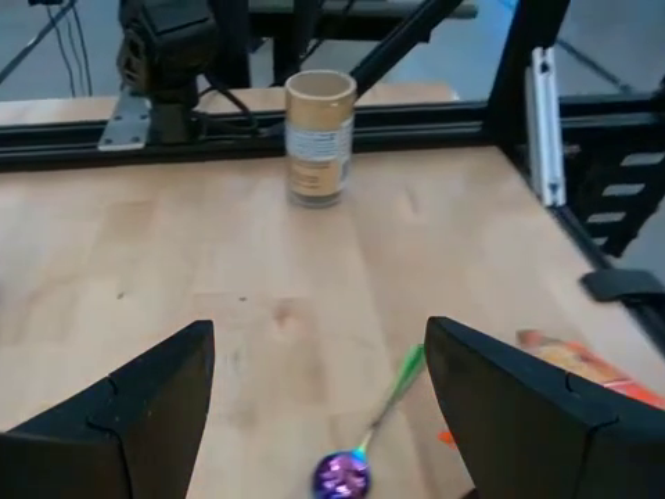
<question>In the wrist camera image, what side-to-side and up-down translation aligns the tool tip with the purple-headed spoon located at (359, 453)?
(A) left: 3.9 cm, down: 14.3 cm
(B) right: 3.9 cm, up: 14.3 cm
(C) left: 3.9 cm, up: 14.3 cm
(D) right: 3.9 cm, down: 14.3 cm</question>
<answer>D</answer>
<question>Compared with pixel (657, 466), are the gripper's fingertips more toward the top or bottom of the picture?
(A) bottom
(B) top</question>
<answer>B</answer>
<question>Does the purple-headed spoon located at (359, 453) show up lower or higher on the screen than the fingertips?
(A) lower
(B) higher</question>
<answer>A</answer>
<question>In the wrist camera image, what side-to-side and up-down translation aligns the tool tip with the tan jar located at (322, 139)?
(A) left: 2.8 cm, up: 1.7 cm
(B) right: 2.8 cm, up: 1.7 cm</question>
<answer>B</answer>
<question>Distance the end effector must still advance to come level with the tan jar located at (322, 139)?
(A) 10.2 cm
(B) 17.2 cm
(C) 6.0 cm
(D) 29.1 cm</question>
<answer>D</answer>
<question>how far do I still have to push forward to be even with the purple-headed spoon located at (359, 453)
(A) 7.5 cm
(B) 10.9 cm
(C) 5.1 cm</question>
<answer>B</answer>
